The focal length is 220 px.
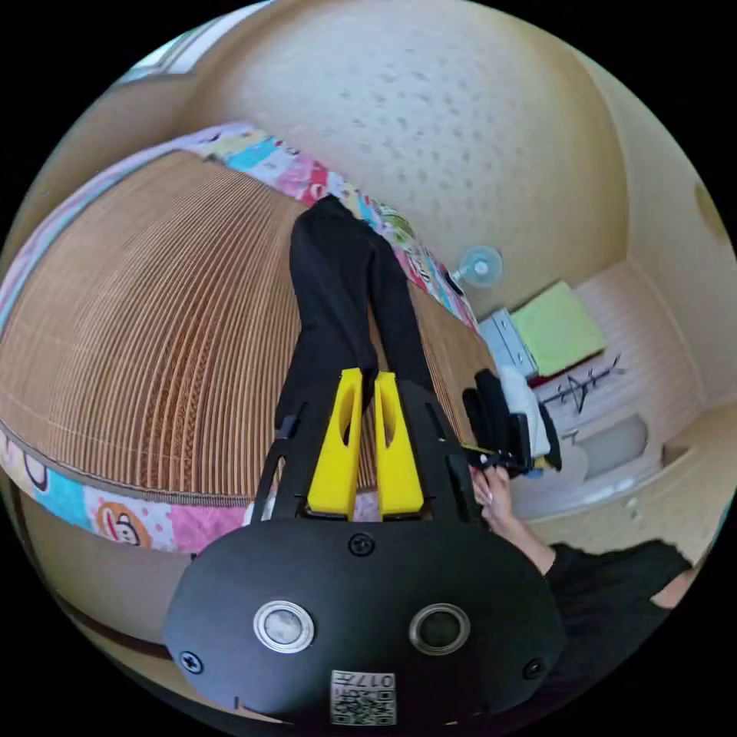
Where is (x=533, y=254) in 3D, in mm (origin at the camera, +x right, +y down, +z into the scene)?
(1247, -940, 1238)

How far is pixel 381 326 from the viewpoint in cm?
44.1

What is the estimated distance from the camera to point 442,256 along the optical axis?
4.239 ft

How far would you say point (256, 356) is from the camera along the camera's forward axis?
239mm

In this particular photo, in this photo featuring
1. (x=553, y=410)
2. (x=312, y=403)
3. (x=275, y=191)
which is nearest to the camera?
(x=312, y=403)

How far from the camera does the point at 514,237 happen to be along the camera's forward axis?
3.710 feet

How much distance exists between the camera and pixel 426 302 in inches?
29.72

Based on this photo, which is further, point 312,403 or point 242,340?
point 242,340

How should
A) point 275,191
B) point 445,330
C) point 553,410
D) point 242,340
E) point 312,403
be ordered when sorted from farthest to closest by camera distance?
point 553,410 → point 445,330 → point 275,191 → point 242,340 → point 312,403

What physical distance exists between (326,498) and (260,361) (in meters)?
0.223

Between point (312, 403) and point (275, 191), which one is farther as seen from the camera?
point (275, 191)

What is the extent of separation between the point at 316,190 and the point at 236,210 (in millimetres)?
389

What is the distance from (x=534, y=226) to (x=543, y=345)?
98.9 centimetres

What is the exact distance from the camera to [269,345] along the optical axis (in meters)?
0.258

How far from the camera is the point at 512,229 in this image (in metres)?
1.079

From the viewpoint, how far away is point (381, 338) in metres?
0.436

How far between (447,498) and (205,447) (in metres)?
0.210

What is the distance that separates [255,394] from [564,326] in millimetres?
2175

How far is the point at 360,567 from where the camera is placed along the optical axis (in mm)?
41

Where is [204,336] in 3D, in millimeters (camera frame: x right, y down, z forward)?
(-192, -45, 201)

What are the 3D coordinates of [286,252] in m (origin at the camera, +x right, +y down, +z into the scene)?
(-0.161, -0.232, 0.349)

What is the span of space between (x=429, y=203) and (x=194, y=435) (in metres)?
1.367

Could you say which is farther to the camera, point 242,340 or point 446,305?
point 446,305
